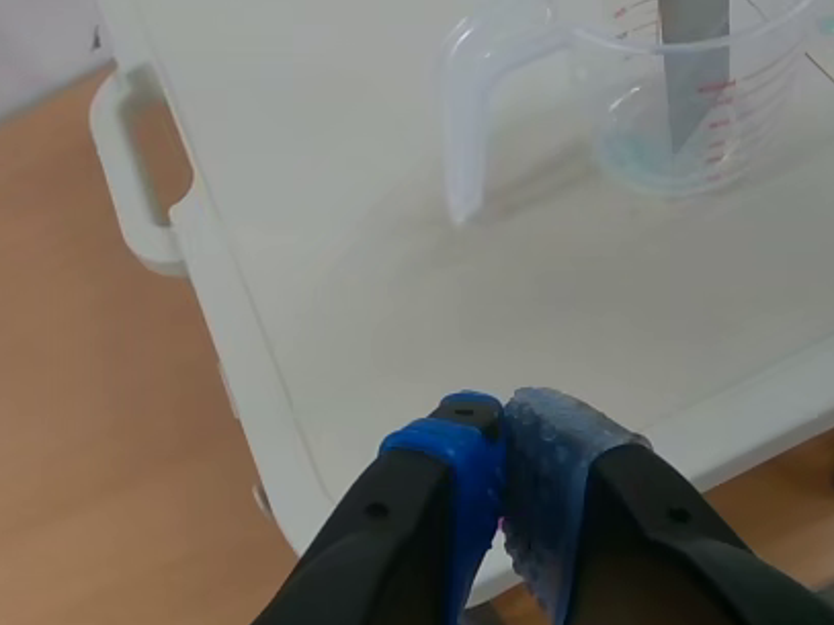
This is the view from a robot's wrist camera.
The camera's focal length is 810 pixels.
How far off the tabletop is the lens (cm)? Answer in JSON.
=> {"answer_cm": 26.7}
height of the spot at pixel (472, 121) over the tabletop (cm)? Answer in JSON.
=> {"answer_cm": 5.2}
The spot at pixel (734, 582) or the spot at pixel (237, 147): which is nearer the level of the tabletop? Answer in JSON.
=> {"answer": "spot at pixel (237, 147)"}
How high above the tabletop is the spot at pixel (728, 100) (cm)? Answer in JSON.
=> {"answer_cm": 5.1}
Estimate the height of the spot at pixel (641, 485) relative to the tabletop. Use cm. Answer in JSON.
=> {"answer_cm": 17.1}
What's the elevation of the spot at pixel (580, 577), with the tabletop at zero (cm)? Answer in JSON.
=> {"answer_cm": 15.7}
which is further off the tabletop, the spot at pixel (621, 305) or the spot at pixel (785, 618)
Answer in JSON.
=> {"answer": "spot at pixel (785, 618)"}
